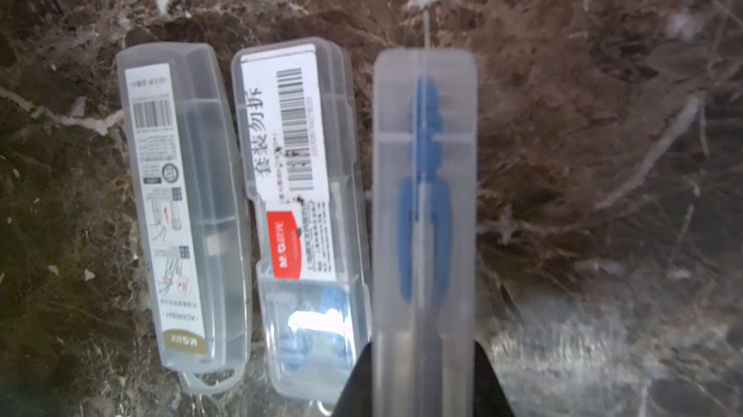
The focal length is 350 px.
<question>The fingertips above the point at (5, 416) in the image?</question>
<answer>Yes</answer>
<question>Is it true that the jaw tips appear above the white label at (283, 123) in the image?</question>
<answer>No</answer>
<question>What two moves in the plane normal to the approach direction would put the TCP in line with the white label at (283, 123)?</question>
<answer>Left 0.049 meters, up 0.043 meters</answer>
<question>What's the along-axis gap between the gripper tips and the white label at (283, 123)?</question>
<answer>Approximately 0.053 meters</answer>
